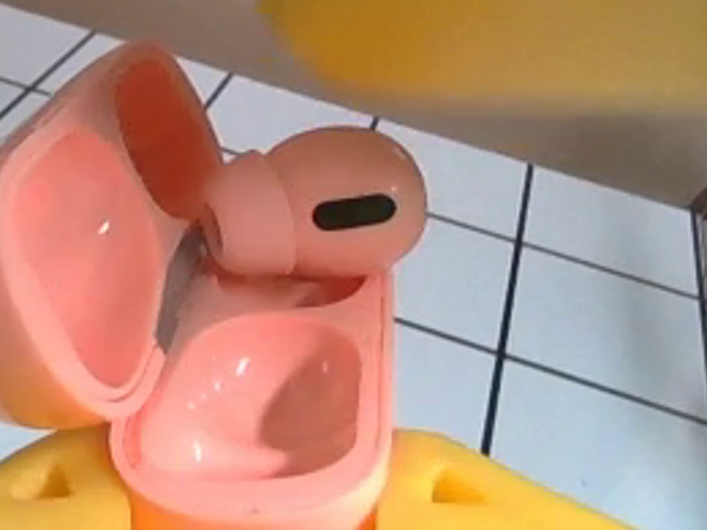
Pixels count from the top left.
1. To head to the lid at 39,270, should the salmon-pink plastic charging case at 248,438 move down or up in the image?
Up.
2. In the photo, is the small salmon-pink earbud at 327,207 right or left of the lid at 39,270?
Right.
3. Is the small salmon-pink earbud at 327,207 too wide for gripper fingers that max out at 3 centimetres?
No.
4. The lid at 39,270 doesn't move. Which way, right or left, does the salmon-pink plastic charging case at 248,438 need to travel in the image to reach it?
Left.
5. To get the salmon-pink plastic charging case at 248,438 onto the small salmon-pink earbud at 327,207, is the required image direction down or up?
Up.
